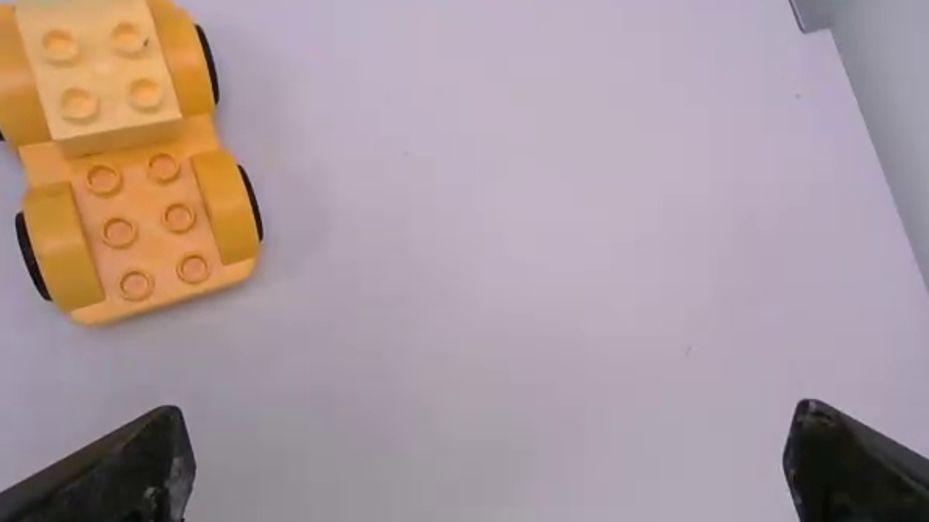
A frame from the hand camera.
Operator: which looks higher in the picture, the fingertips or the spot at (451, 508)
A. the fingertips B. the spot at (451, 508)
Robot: A.
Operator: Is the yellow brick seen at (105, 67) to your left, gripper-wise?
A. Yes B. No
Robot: A.
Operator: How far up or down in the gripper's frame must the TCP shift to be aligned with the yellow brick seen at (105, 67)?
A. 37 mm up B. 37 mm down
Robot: A.
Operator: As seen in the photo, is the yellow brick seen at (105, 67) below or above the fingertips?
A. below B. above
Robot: B.
